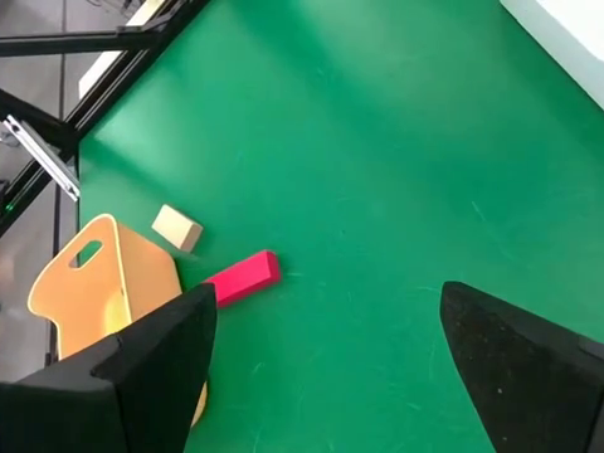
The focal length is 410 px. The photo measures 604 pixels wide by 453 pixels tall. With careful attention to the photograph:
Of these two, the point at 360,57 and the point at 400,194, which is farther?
the point at 360,57

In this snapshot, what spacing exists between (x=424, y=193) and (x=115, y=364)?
9.89 inches

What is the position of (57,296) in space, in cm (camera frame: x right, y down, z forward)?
(-24.5, 7.0, 39.5)

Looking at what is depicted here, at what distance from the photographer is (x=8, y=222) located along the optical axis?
0.729 m

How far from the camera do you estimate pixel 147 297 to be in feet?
1.075

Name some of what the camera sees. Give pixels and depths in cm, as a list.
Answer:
- tan cube (176,229): 39.8 cm

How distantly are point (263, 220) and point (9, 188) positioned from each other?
0.644m

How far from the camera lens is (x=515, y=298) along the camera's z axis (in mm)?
229

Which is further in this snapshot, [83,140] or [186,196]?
[83,140]

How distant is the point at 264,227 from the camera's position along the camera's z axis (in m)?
0.357

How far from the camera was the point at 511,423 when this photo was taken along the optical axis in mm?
78

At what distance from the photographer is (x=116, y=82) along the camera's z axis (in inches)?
24.26

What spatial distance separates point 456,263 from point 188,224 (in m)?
0.248

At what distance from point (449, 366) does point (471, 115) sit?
6.52 inches

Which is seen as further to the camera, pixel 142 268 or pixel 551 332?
pixel 142 268

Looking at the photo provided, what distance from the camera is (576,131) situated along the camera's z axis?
240 millimetres

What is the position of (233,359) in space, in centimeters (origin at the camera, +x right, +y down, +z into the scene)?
(-5.6, 10.9, 33.0)

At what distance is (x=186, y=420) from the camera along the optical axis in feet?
0.273
